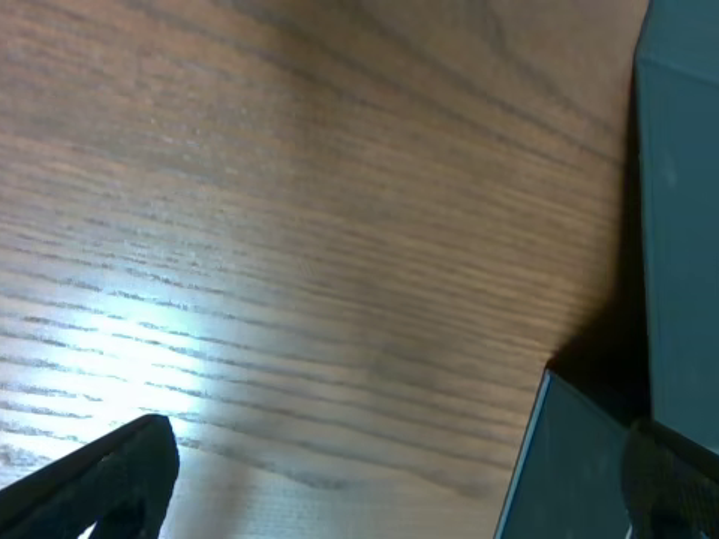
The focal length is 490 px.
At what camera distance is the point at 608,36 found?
0.22m

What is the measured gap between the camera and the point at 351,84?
209 mm

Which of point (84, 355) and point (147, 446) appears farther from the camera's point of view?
point (84, 355)

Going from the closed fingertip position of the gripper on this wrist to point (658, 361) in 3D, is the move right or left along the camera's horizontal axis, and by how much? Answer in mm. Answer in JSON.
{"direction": "right", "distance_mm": 116}

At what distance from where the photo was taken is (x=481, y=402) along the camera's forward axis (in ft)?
0.85

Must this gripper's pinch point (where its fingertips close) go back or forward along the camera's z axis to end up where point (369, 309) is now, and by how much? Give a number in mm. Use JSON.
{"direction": "forward", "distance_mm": 140}

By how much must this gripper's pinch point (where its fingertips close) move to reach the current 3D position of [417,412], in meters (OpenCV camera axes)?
(0.025, 0.041, 0.159)

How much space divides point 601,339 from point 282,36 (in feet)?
0.73

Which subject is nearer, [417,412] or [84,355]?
[84,355]

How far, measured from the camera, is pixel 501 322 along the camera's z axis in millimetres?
249

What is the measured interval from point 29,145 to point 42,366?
0.09 m

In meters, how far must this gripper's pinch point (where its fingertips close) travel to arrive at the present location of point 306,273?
0.14

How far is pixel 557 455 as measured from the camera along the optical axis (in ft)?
0.79

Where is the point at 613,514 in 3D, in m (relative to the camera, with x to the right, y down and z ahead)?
(0.108, 0.104, 0.197)

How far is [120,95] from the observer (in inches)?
7.72

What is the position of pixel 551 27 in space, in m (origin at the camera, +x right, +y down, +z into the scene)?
(0.088, -0.111, 0.216)

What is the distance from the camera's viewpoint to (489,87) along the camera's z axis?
21.8 centimetres

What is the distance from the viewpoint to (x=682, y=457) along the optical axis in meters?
0.07

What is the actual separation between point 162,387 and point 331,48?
0.17 metres

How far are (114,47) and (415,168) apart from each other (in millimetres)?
129

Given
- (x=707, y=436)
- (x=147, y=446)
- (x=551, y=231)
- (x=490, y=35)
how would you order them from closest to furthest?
1. (x=147, y=446)
2. (x=707, y=436)
3. (x=490, y=35)
4. (x=551, y=231)

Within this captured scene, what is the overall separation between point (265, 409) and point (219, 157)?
11.9 centimetres

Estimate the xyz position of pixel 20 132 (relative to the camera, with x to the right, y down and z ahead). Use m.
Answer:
(-0.129, -0.052, 0.194)

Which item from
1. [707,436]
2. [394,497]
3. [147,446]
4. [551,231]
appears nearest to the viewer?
[147,446]

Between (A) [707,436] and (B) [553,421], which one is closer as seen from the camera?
(A) [707,436]

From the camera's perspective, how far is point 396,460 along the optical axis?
0.849ft

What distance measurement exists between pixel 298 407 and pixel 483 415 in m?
0.10
